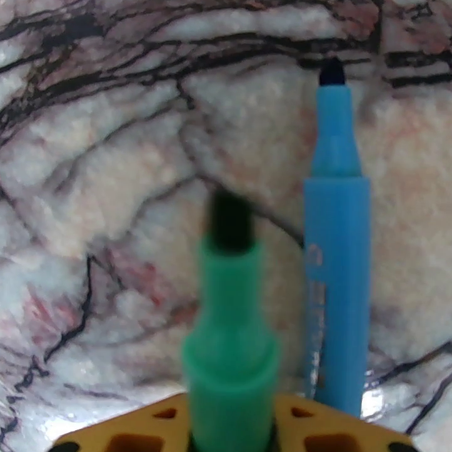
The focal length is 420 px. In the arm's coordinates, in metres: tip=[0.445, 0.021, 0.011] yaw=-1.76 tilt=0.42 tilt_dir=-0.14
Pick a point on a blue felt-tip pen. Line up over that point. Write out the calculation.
Blue felt-tip pen: pixel (335, 234)
Where the gripper would land: (245, 359)
Offset right in the picture ≈ 0.020 m
Offset up in the picture ≈ 0.036 m
Picture right, in the arm's axes = (cos(yaw), sin(yaw)) = (cos(-1.76), sin(-1.76)) = (-0.188, -0.982)
Picture up, in the arm's axes = (-sin(yaw), cos(yaw)) = (0.982, -0.188)
Move = offset right * picture right + offset up * picture up = 0.020 * (-0.188, -0.982) + 0.036 * (0.982, -0.188) = (0.032, -0.026) m
Goal = tip + move = (0.445, 0.021) + (0.032, -0.026) = (0.477, -0.005) m
Distance to move = sqrt(0.032^2 + (-0.026)^2) = 0.041 m
Lined up already (within 0.02 m)? 0.041 >= 0.02, so no
